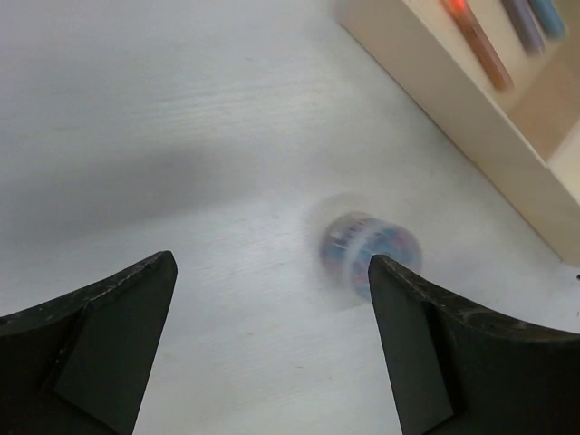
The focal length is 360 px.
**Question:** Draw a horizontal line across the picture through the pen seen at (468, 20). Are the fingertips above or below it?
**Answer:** Below.

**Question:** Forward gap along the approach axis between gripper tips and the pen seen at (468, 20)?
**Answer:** About 211 mm.

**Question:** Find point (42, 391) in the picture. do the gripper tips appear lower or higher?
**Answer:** Higher.

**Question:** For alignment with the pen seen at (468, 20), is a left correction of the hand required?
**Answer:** No.

